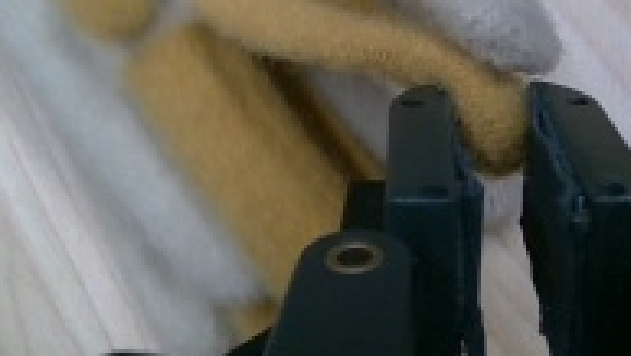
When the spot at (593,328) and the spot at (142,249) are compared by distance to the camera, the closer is the spot at (593,328).
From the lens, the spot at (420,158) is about 3.3 inches away.
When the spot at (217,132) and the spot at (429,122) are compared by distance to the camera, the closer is the spot at (429,122).
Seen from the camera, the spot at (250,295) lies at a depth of 4.9 inches.
